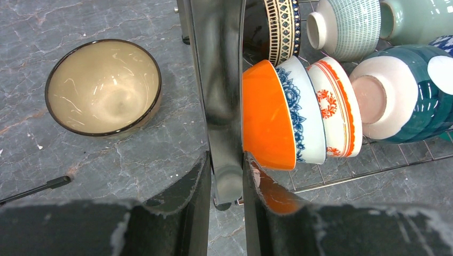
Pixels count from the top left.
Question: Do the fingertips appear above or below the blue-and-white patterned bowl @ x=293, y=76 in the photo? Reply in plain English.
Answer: In the photo, the fingertips are below the blue-and-white patterned bowl @ x=293, y=76.

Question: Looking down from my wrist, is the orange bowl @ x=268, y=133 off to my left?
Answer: no

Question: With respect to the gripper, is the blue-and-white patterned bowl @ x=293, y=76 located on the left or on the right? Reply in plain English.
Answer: Hmm, right.

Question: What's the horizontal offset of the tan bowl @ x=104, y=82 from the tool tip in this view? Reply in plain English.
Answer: Should be 16.8cm left.

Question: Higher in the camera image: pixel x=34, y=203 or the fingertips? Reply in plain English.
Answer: The fingertips are higher in the camera image.

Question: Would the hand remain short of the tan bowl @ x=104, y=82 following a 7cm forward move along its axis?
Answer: yes

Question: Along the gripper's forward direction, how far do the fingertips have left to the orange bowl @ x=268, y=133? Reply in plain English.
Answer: Roughly 4.1cm.

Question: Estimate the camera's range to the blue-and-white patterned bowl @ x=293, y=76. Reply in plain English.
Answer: I'd estimate 20.7cm.

